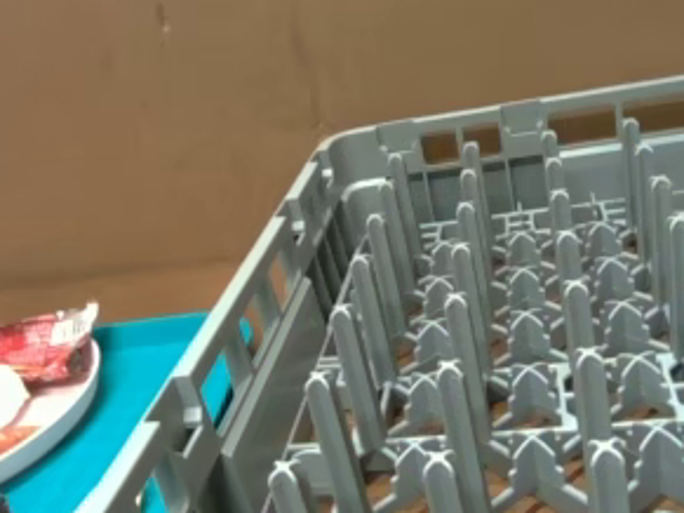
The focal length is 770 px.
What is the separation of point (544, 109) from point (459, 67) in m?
0.073

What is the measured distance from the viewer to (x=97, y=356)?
0.519 m

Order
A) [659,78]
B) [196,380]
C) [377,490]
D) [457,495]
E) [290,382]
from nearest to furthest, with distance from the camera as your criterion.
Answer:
1. [457,495]
2. [196,380]
3. [377,490]
4. [290,382]
5. [659,78]

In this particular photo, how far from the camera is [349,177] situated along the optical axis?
59.3cm

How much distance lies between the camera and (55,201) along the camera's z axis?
0.699 m

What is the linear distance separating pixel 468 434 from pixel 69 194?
504mm

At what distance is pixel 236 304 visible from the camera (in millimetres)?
371

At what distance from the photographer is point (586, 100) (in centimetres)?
54.4

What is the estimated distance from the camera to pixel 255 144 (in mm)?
637

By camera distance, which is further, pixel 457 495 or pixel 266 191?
pixel 266 191

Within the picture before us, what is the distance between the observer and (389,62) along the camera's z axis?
0.586 m

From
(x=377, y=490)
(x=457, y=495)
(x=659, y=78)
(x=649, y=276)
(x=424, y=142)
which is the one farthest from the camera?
(x=424, y=142)

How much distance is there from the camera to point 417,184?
59.8 cm

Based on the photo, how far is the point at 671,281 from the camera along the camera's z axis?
0.415m

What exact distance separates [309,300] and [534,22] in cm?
27.0

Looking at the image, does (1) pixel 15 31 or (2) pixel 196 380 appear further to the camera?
(1) pixel 15 31

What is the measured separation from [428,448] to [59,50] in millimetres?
456

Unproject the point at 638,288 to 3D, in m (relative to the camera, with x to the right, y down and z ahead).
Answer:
(0.190, 0.020, 0.479)

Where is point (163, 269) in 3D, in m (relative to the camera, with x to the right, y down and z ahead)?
(-0.161, 0.012, 0.704)

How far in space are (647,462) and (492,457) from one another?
0.243 ft

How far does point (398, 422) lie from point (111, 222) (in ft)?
1.269

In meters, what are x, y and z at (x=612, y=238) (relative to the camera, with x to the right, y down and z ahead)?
(0.181, -0.012, 0.500)
